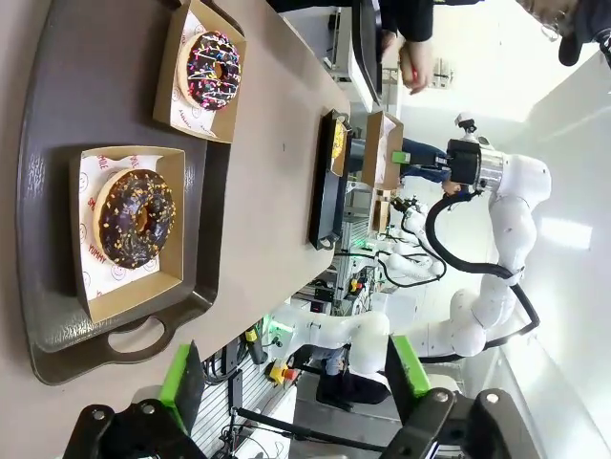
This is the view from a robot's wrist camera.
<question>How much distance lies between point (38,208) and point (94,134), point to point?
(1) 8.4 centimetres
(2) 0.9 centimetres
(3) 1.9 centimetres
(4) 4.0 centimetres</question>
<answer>(1)</answer>
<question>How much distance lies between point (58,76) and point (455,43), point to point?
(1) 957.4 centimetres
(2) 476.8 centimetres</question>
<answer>(2)</answer>
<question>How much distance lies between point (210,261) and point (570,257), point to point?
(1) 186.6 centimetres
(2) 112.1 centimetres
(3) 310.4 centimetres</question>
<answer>(3)</answer>
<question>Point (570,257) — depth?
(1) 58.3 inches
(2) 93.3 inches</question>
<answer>(2)</answer>
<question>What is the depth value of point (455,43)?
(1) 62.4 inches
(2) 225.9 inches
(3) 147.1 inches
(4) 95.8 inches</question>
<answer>(3)</answer>
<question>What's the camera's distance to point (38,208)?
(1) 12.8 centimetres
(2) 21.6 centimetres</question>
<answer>(2)</answer>
